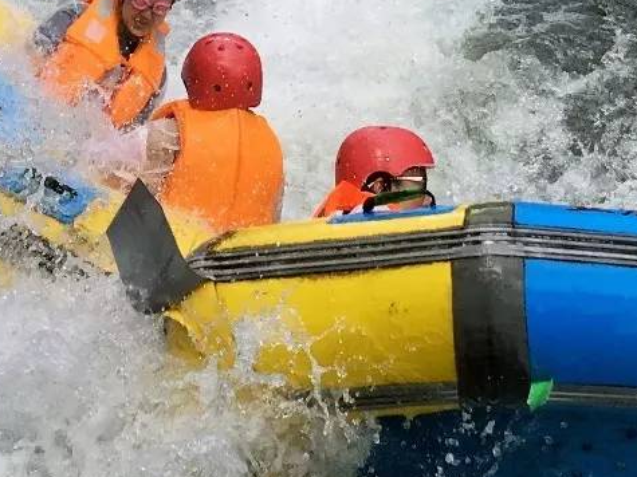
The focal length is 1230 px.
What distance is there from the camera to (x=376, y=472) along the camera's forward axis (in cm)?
330

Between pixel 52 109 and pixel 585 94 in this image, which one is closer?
pixel 52 109

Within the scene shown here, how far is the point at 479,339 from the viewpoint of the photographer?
2843mm

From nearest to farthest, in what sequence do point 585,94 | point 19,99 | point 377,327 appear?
point 377,327 < point 19,99 < point 585,94

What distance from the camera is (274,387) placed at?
3050 mm

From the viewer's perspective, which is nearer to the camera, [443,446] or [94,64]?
[443,446]

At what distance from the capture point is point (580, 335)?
278 centimetres

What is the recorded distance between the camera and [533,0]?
6172mm

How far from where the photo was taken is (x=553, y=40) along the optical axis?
5.89 metres

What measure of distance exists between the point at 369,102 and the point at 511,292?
282cm

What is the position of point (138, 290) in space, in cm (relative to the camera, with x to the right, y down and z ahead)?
(-45, 13, 323)

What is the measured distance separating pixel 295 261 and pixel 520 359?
616 mm

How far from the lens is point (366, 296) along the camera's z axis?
2.95 meters

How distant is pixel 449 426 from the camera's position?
3146 millimetres

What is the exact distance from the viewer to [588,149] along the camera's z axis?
5218mm

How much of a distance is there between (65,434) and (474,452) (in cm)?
107

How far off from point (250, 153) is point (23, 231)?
72 cm

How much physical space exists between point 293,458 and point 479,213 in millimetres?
798

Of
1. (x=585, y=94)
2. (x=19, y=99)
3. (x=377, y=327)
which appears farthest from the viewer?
(x=585, y=94)

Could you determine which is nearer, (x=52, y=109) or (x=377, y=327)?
(x=377, y=327)

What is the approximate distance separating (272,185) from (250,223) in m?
0.16

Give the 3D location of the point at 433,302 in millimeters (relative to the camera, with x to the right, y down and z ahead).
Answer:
(271, 149, 2875)

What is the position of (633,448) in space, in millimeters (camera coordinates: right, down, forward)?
(808, 540, 3110)
